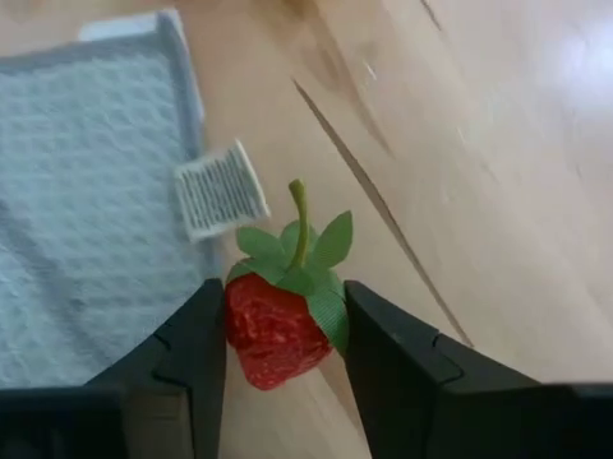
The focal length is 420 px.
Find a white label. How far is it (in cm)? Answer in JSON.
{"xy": [220, 191], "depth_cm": 12.7}
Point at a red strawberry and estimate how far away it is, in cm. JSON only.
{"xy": [268, 329], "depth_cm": 9.5}
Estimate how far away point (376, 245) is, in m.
0.13
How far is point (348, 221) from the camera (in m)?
0.12
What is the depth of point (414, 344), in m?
0.07
